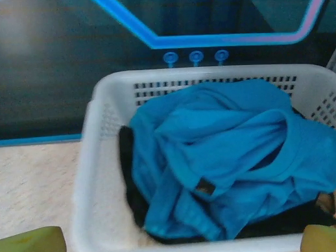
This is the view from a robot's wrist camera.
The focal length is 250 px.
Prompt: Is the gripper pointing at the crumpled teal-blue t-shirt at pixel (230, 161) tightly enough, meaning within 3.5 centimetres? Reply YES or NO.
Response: NO

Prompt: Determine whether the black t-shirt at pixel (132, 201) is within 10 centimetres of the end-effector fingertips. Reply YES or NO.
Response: NO

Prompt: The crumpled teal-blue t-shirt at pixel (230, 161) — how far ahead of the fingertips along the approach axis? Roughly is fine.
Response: Roughly 14 centimetres.

